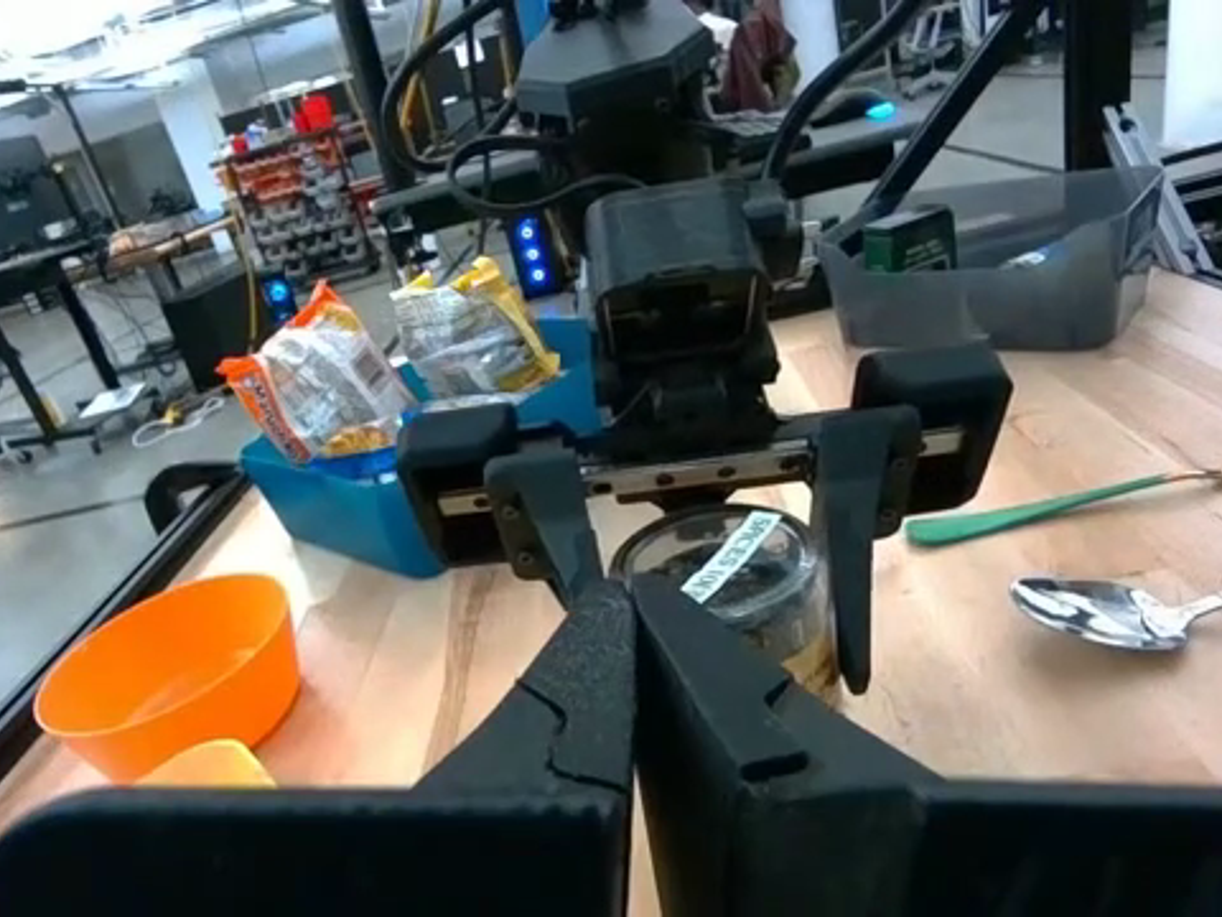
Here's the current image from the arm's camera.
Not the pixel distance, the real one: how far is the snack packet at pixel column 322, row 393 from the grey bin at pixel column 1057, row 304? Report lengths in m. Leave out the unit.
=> 0.472
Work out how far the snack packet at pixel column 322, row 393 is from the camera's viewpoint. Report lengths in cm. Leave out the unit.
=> 55.1
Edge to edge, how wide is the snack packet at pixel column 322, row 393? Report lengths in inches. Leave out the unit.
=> 3.8
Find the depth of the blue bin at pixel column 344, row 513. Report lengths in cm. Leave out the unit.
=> 48.8
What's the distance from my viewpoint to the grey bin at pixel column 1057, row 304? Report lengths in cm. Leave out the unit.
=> 50.7
